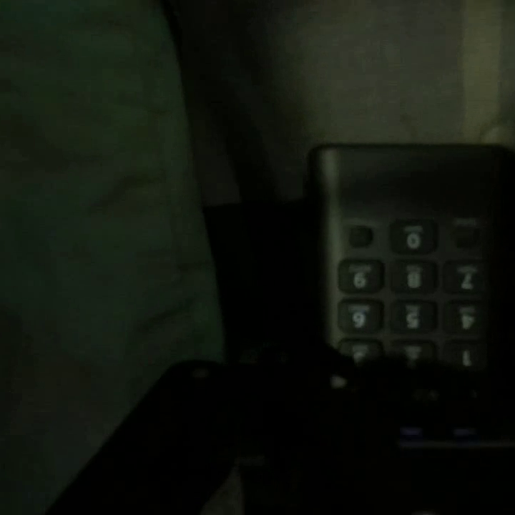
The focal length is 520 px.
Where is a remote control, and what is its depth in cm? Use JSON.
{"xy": [415, 201], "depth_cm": 13.3}
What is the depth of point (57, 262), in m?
0.131
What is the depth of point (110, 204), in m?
0.131
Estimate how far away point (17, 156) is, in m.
0.126
